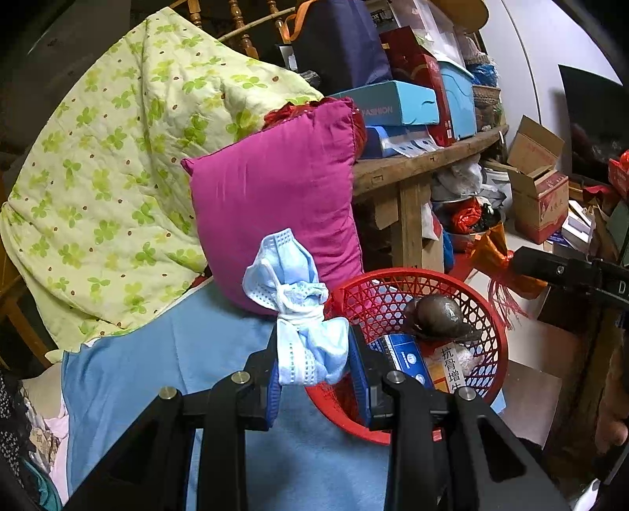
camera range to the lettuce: Not visible
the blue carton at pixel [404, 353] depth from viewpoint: 216 millimeters
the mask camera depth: 111 millimeters
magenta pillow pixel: [275, 204]
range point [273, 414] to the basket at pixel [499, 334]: 257 millimeters
